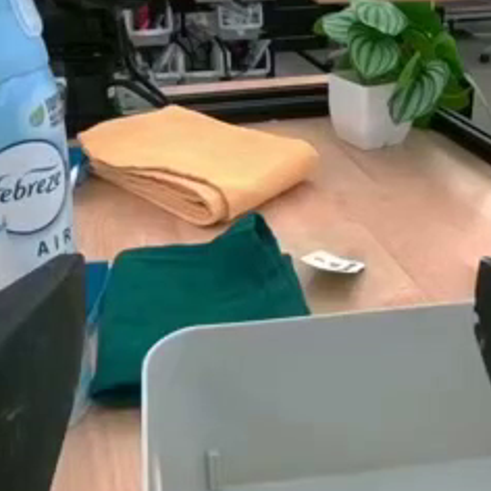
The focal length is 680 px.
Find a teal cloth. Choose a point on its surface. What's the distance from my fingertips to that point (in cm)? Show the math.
Where the fingertips would meet: pixel (283, 286), depth ≈ 10.9 cm
Teal cloth: pixel (225, 279), depth ≈ 41.7 cm
Forward = object depth − fingertip depth = 41.7 − 10.9 = 30.8 cm
Right of the fingertips ≈ -0.6 cm
Down from the fingertips ≈ 4.8 cm
Total distance = √(forward² + right² + down²) = √(30.8² + (-0.6)² + 4.8²) = 31.2 cm
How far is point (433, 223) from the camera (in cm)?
52.6
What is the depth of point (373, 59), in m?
0.623
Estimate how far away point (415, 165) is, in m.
0.639
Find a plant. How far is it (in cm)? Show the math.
Location: (392, 36)
Opposite edges: (358, 80), (448, 32)
Apparent size = √((448 − 358)² + (80 − 32)²) = 102 px
Actual size ≈ 9.9 cm
Distance = focal length × actual size ÷ apparent size = 680 × 9.9 ÷ 102 = 66.0 cm
